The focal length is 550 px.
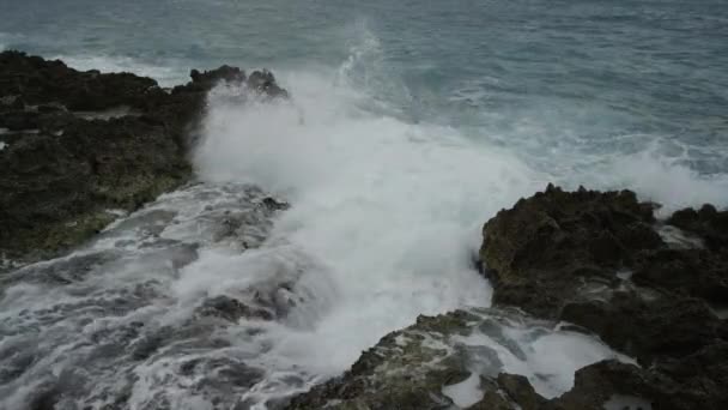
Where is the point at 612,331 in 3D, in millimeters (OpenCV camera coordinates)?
(3342, 1699, 7445)

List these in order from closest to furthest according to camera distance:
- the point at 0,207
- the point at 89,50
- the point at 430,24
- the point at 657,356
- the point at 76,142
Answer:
the point at 657,356, the point at 0,207, the point at 76,142, the point at 89,50, the point at 430,24

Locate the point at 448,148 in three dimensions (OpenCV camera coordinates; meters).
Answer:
(2.31, -1.55, 15.12)

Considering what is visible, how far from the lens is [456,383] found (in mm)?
6469

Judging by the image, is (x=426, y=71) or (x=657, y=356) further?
(x=426, y=71)

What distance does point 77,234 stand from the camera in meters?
9.84

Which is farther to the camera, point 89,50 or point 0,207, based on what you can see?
point 89,50

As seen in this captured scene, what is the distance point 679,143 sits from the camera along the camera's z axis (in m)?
15.3

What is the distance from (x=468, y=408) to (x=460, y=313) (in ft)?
6.61

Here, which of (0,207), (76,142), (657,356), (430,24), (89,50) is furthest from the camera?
(430,24)

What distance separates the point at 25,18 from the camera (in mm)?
33000

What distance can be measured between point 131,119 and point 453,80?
41.0 ft

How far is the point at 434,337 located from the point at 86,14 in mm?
34373

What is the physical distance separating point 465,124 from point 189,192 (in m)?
9.05

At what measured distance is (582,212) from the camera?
927cm

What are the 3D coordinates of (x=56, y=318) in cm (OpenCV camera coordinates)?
(-441, 163, 795)

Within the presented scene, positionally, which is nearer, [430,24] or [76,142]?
[76,142]

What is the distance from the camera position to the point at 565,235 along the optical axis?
8.78 m

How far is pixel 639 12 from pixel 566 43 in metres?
9.41

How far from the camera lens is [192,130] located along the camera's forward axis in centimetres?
1362

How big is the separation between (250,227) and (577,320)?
6.08m

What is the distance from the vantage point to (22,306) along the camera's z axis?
8.16 m

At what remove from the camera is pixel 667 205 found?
40.6ft
